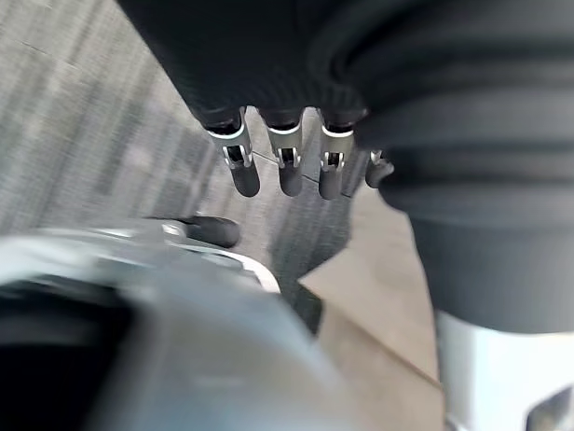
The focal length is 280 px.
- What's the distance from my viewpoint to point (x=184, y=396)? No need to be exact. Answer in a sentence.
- Along the camera's viewing axis, point (x=184, y=396) is 0.11 m out.
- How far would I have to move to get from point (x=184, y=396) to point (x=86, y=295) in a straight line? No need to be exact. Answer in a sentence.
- Point (x=86, y=295) lies at a distance from point (x=184, y=396) of about 0.07 m.
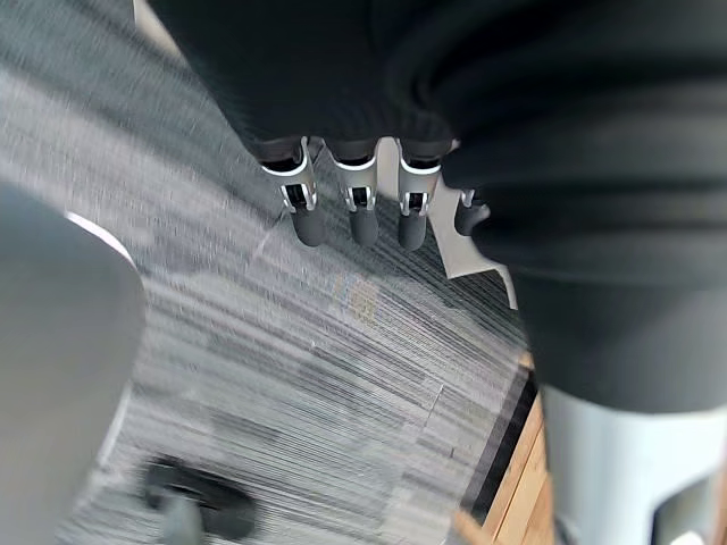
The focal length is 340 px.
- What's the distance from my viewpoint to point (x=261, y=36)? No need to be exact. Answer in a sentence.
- Along the camera's viewing axis, point (x=261, y=36) is 0.06 m out.
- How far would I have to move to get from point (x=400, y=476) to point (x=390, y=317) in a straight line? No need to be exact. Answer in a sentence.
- Point (x=390, y=317) lies at a distance from point (x=400, y=476) of about 0.36 m.
